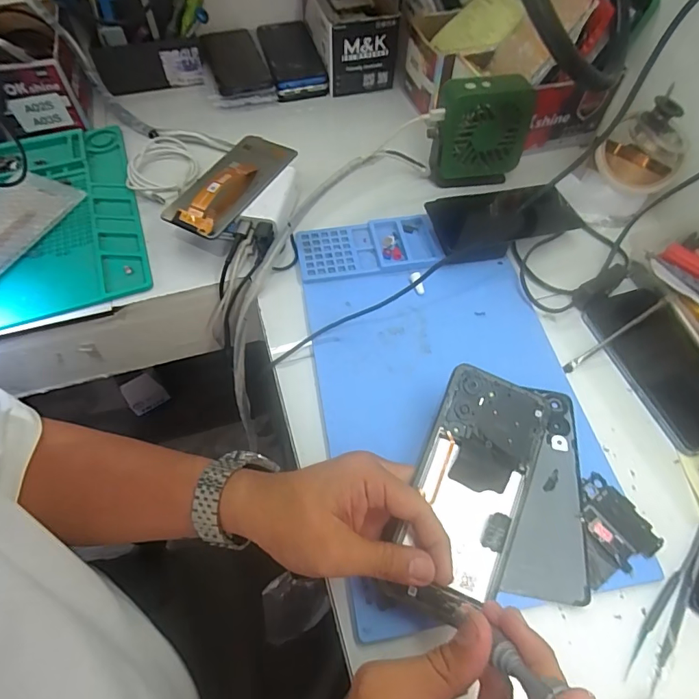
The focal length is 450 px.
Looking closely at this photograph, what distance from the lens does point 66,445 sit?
34.2 cm

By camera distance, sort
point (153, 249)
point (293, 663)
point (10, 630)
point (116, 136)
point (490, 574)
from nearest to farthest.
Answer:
point (10, 630)
point (490, 574)
point (293, 663)
point (153, 249)
point (116, 136)

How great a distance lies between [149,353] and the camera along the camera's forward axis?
0.514m

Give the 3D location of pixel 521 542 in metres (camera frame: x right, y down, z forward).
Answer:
(0.124, 0.139, 0.325)

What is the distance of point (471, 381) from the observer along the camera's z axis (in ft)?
1.082

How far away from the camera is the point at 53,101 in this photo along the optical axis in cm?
54.5

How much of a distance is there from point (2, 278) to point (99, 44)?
1.214 feet

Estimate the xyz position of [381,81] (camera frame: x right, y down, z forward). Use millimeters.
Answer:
(45, -382, 641)

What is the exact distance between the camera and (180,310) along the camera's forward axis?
0.469m

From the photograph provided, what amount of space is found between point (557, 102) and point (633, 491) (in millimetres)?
440

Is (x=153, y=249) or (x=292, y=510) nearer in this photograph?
(x=292, y=510)

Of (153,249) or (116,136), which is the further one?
(116,136)

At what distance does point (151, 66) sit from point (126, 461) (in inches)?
22.10

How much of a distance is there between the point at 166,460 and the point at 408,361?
0.213 m

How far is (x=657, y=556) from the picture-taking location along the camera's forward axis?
1.066 feet

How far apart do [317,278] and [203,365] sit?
82.4cm

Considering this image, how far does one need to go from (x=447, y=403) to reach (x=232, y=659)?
327 millimetres

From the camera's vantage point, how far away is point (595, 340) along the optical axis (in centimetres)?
43.1

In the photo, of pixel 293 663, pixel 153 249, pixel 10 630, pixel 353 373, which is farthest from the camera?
pixel 153 249

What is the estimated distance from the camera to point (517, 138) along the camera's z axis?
504 mm

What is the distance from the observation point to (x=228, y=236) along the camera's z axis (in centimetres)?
48.5

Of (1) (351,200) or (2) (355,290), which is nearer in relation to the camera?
(2) (355,290)

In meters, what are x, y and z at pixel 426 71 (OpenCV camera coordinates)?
(0.098, -0.353, 0.571)
